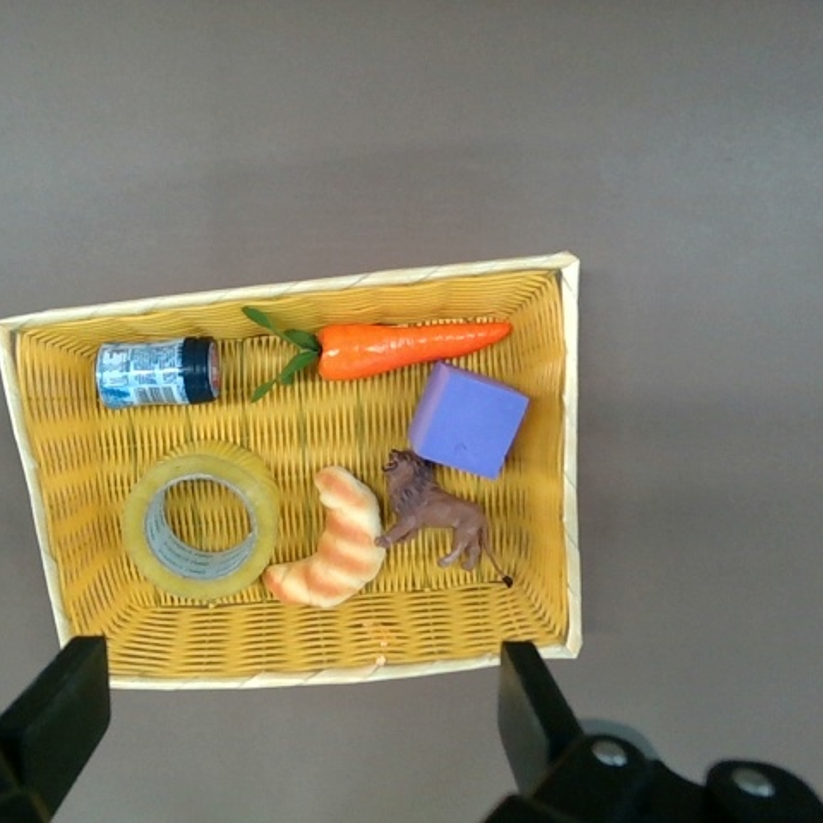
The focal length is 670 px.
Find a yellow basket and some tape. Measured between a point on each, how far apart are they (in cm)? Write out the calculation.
Yellow basket: at (424, 618), depth ≈ 52.1 cm
Tape: at (184, 570), depth ≈ 49.8 cm
Difference in the image plane ≈ 18.8 cm
Depth difference = 52.1 - 49.8 = 2.3 cm
Distance = √(difference in the image plane² + depth difference²) = √(18.8² + 2.3²) = 18.9 cm
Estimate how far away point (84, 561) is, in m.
0.515
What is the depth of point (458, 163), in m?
0.485
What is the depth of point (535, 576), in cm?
51.3
